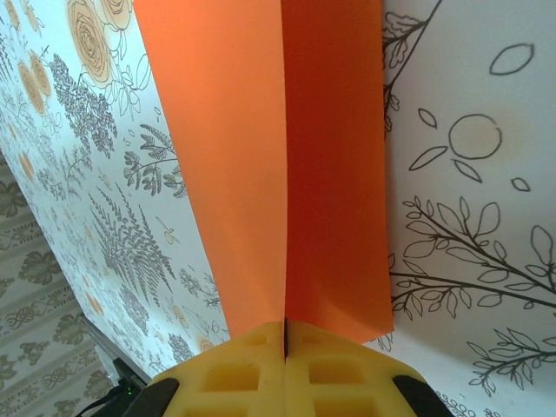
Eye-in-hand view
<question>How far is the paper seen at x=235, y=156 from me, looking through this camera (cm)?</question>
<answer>10.8</answer>
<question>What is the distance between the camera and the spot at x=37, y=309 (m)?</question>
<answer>0.638</answer>
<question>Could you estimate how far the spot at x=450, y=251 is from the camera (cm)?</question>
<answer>7.6</answer>
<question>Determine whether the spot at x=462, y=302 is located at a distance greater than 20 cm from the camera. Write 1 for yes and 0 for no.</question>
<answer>0</answer>
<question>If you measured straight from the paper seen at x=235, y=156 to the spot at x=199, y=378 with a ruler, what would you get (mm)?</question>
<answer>66</answer>
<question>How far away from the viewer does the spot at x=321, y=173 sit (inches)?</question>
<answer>3.2</answer>
